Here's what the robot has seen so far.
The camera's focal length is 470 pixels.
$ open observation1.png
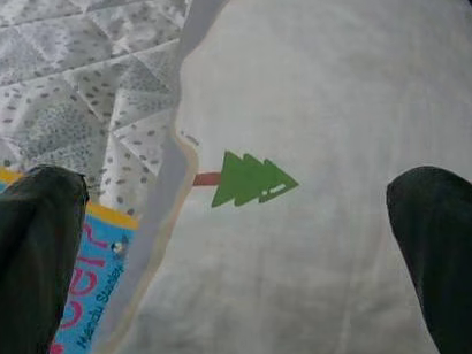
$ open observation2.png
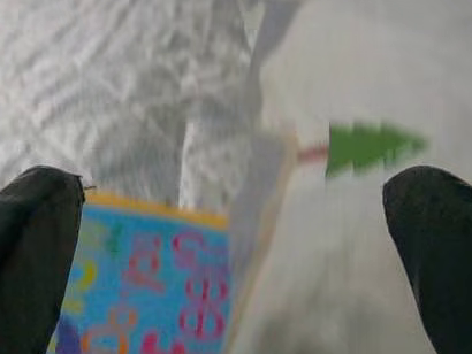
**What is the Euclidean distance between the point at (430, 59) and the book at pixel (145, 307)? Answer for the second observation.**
21.9 cm

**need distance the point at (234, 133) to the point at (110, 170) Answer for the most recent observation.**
13.5 cm

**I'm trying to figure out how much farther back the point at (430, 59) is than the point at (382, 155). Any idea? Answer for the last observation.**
3.8 cm

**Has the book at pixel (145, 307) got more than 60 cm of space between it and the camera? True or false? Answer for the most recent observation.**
false

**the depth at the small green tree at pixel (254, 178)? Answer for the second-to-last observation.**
26.8 cm

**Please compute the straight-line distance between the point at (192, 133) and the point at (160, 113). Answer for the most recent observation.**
4.5 cm

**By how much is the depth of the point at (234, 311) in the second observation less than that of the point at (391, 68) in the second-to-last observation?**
9.6 cm

